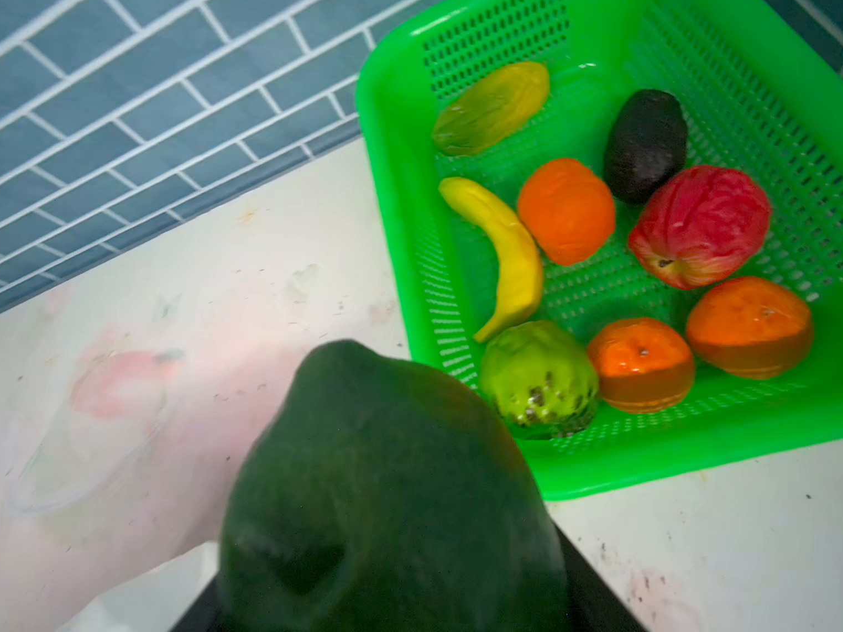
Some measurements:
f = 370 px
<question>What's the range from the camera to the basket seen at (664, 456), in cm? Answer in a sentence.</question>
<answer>The distance from the camera to the basket seen at (664, 456) is 17.8 centimetres.</answer>
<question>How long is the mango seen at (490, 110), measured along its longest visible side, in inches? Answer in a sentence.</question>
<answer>The maximum extent of the mango seen at (490, 110) is roughly 4.7 inches.</answer>
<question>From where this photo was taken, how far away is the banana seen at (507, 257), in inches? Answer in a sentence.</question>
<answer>The banana seen at (507, 257) has a depth from the camera of 11.8 inches.</answer>
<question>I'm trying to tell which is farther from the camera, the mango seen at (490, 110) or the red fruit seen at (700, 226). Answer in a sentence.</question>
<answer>Looking at the mango seen at (490, 110) and the red fruit seen at (700, 226), the one further back is the mango.</answer>
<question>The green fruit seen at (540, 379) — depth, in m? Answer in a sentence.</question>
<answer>In this image, the depth of the green fruit seen at (540, 379) is roughly 0.220 metres.</answer>
